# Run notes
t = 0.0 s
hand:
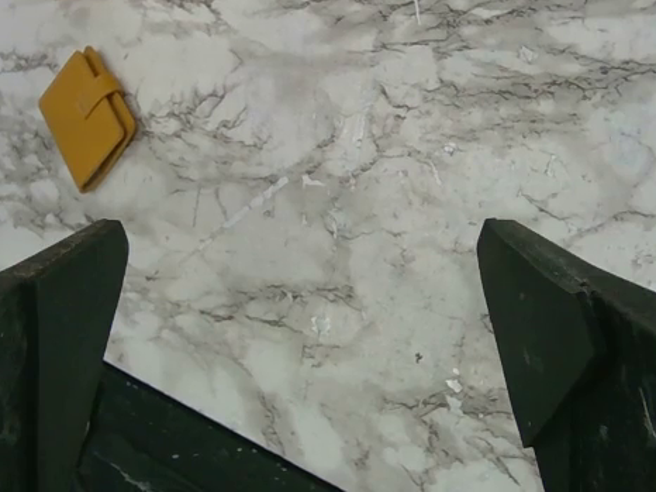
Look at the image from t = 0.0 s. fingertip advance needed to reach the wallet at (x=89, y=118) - 10.5 in.
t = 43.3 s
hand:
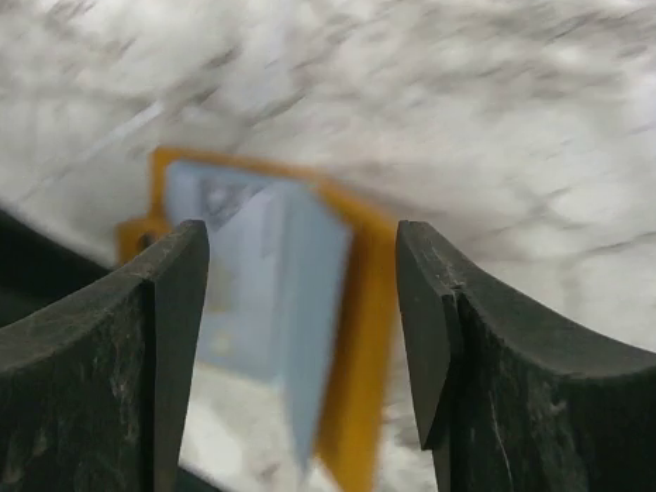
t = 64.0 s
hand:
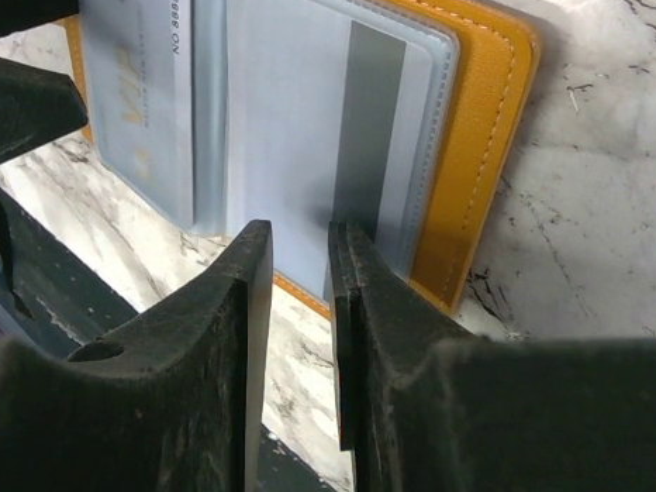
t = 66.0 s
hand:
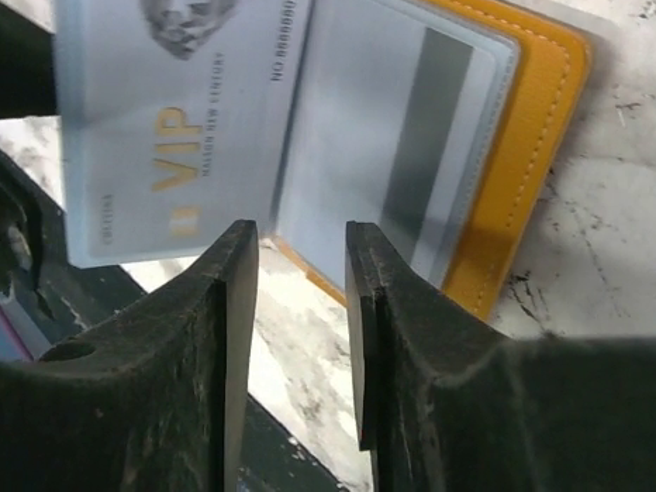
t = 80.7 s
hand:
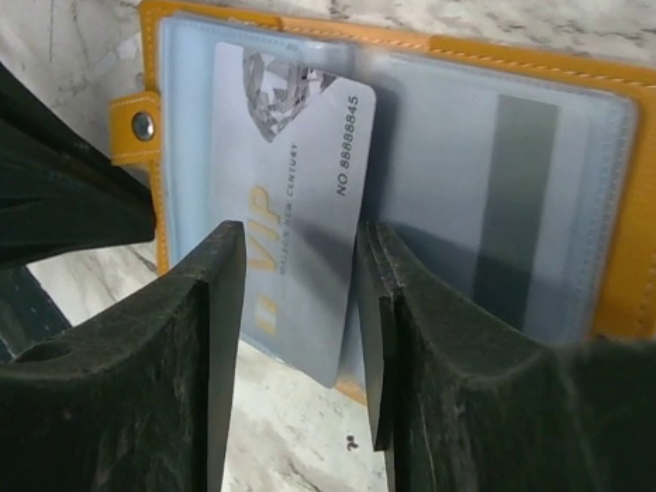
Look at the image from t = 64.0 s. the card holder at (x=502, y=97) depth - 4.4 in.
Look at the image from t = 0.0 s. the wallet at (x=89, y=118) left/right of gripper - Left.
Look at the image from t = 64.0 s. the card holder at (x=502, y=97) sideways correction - Right 1.5 in.
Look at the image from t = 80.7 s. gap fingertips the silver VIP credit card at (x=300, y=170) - 0.7 in.
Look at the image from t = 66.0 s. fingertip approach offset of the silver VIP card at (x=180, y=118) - 1.2 in.
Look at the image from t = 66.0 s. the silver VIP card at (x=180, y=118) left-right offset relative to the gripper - Left 1.3 in.
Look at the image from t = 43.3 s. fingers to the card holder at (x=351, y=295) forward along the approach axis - 1.3 in.
